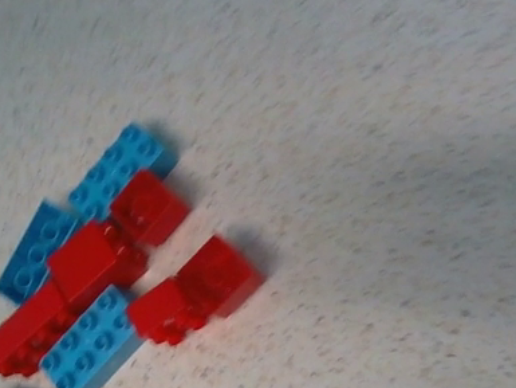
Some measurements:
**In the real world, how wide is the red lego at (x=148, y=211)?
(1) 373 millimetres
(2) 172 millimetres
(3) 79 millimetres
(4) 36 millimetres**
4

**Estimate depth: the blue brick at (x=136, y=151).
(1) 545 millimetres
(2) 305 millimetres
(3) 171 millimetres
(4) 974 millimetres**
2

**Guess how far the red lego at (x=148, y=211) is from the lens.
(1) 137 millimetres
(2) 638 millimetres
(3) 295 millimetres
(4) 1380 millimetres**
3

